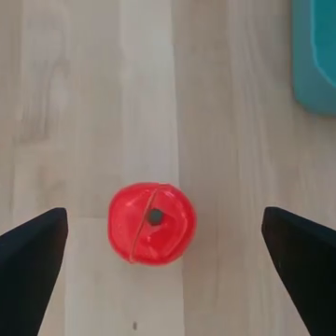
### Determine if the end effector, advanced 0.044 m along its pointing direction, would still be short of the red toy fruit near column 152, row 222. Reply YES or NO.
YES

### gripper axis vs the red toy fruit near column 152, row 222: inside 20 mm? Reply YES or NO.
NO

